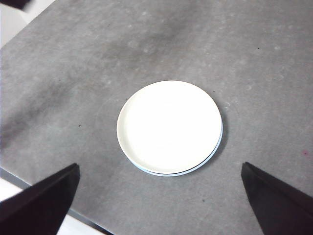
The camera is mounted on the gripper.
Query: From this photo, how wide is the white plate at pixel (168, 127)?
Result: 20.4 centimeters
